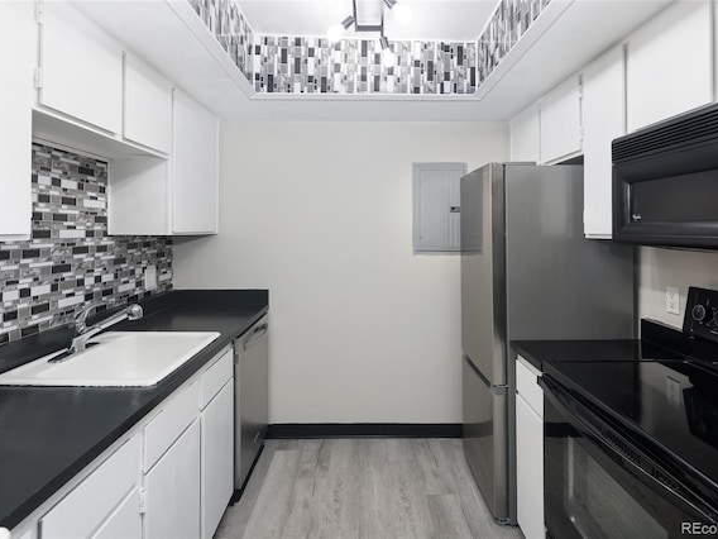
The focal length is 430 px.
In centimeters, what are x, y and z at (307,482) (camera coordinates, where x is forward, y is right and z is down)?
(240, -29, 120)

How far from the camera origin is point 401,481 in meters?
2.40

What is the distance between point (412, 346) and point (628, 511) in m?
1.91

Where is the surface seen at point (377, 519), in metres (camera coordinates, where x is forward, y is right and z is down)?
(2.09, 0.09, 1.22)

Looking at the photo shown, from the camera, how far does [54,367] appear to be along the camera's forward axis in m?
1.53

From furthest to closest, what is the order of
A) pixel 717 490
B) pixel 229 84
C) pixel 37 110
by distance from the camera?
1. pixel 229 84
2. pixel 37 110
3. pixel 717 490

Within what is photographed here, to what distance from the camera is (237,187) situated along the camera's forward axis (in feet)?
9.54

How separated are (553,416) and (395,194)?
71.4 inches

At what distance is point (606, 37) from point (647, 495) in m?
1.60

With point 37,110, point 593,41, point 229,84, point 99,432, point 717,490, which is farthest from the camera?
point 229,84

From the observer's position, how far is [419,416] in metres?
2.94

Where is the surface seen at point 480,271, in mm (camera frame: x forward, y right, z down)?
(2127, 608, 10)

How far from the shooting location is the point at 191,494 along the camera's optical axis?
1587mm

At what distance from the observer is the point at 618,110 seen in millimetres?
1654

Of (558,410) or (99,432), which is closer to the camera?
(99,432)

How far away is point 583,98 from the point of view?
192 centimetres

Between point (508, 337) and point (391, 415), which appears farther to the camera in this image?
point (391, 415)

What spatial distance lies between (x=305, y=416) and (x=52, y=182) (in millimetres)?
2021

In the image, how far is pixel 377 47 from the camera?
2.49 meters

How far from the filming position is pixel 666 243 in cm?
124

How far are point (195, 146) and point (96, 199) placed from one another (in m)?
0.63

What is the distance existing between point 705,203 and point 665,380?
1.95ft

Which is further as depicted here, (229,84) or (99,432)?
(229,84)
